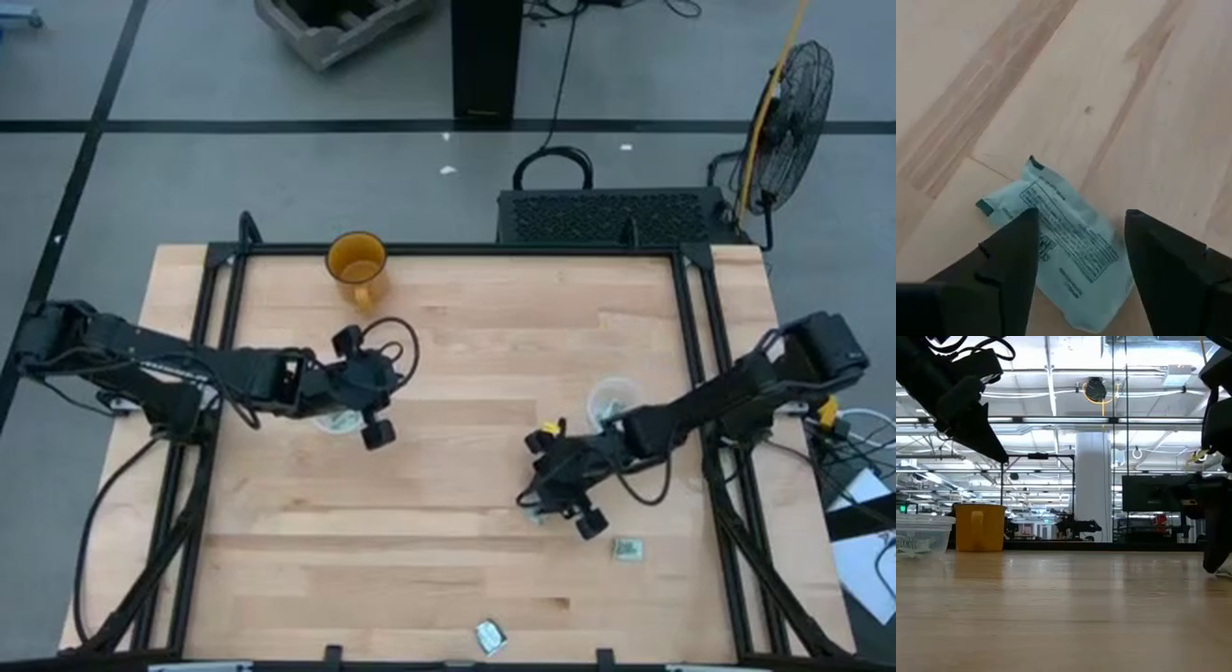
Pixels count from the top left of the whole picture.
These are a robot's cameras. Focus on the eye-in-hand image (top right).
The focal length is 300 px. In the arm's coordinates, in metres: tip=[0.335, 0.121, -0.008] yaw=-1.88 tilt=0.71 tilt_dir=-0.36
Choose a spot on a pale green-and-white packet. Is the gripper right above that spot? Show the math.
Pale green-and-white packet: at (1064, 245)
Spot straight below the gripper: (1080, 220)
Offset right in the picture: about -0.006 m
Offset up in the picture: about -0.009 m
Picture right, in the arm's axes = (cos(yaw), sin(yaw)) = (cos(-1.88), sin(-1.88)) = (-0.304, -0.953)
Picture up, in the arm's axes = (-sin(yaw), cos(yaw)) = (0.953, -0.304)
Move = offset right * picture right + offset up * picture up = -0.006 * (-0.304, -0.953) + (-0.009) * (0.953, -0.304) = (-0.007, 0.008) m
Target = tip + move = (0.335, 0.121) + (-0.007, 0.008) = (0.328, 0.129) m
Distance to move = sqrt((-0.007)^2 + 0.008^2) = 0.011 m
Lined up (within 0.02 m)? 0.011 < 0.02, so yes
